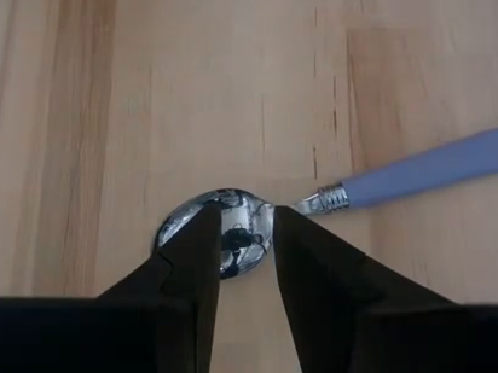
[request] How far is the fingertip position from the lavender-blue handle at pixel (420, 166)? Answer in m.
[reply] Looks like 0.097 meters.
